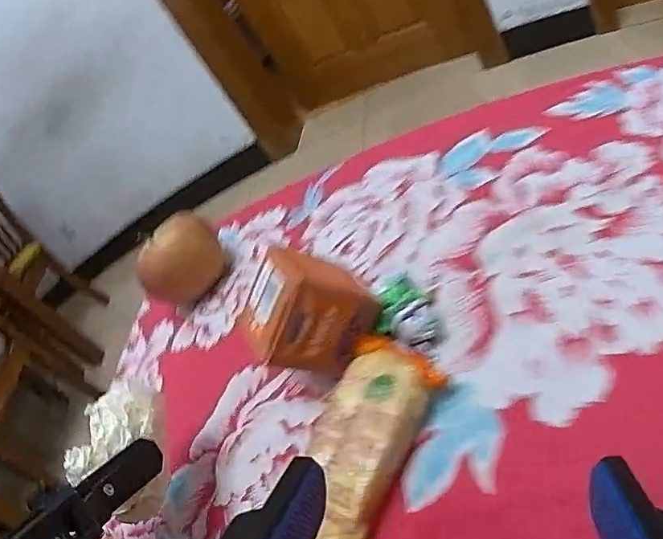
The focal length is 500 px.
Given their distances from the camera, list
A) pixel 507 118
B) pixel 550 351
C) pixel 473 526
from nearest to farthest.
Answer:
pixel 473 526, pixel 550 351, pixel 507 118

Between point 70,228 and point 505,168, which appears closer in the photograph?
point 505,168

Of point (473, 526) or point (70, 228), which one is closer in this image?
point (473, 526)

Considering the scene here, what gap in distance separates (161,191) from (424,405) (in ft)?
6.866

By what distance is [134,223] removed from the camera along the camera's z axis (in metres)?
2.200

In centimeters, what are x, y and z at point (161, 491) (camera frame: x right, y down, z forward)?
(-8.8, 10.1, 21.3)

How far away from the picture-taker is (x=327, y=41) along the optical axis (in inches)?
75.12

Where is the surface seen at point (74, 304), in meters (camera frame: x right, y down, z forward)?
(-1.392, 0.134, 2.385)

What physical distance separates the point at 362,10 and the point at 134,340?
1.762 meters

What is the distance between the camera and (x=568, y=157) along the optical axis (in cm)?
26.7

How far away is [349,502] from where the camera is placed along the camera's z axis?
174 mm

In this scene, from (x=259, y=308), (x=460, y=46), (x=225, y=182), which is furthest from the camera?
(x=225, y=182)

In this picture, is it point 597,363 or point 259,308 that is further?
point 259,308

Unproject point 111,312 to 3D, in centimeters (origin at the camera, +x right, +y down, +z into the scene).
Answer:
(-96.6, 14.9, 199.1)

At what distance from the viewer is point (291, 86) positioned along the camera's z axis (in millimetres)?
2091

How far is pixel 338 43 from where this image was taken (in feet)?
6.258

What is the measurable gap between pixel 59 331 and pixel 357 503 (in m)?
1.774

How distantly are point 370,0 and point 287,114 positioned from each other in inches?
22.71

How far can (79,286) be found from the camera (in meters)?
1.973

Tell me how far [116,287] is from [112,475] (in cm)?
214.2

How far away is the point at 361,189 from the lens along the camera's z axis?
36.0 centimetres

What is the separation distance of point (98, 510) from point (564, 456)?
0.187 metres

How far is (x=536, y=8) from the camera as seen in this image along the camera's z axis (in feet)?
4.821
